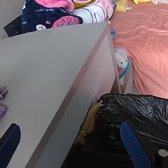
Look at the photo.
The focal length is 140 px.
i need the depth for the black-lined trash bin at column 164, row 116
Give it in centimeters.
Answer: approximately 24.5 centimeters
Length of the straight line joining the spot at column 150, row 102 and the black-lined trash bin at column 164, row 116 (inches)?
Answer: approximately 1.6 inches
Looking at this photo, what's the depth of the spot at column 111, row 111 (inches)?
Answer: approximately 11.8 inches
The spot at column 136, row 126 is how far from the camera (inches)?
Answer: approximately 11.9 inches
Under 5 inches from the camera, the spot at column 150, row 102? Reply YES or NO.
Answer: NO
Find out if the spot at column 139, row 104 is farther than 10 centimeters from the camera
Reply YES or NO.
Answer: YES
